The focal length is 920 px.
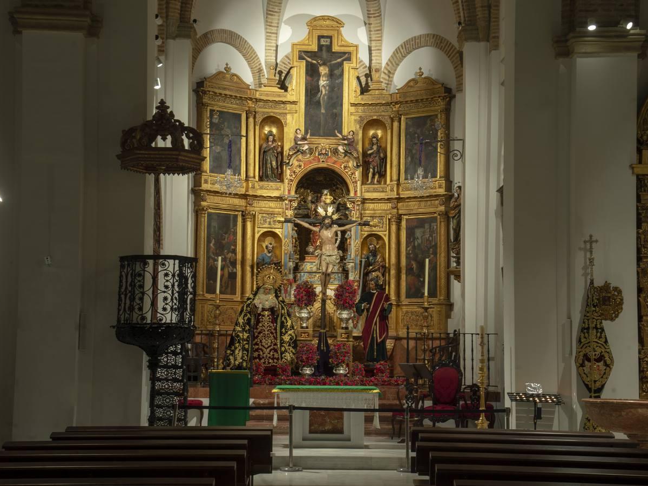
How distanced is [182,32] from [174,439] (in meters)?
12.7

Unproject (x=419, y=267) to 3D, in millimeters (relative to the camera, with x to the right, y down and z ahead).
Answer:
(2121, 544, 20287)

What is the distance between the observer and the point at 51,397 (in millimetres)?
9912

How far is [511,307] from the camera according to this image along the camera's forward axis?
10.9 metres

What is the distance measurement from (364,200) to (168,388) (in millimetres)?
10156

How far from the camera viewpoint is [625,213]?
10570mm

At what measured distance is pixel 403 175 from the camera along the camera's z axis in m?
20.7

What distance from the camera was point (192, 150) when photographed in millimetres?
10335

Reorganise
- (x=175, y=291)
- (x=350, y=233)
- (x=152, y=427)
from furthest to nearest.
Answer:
(x=350, y=233)
(x=175, y=291)
(x=152, y=427)

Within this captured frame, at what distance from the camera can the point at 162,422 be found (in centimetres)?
1065

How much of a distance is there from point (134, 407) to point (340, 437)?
10.7 ft

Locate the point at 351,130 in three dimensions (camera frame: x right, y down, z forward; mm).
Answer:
(637, -2566, 20997)

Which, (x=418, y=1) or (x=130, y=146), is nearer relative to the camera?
(x=130, y=146)

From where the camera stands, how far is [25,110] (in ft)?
33.3

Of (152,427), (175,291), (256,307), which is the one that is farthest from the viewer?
(256,307)

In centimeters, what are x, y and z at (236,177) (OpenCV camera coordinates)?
(-195, -145, 2051)

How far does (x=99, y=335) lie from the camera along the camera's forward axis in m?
10.2

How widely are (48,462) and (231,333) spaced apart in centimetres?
1420

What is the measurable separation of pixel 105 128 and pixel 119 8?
4.62 ft

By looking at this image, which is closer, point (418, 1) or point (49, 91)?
point (49, 91)

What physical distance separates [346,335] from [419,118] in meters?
5.73

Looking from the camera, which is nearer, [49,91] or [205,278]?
[49,91]

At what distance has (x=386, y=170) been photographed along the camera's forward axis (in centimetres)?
2101
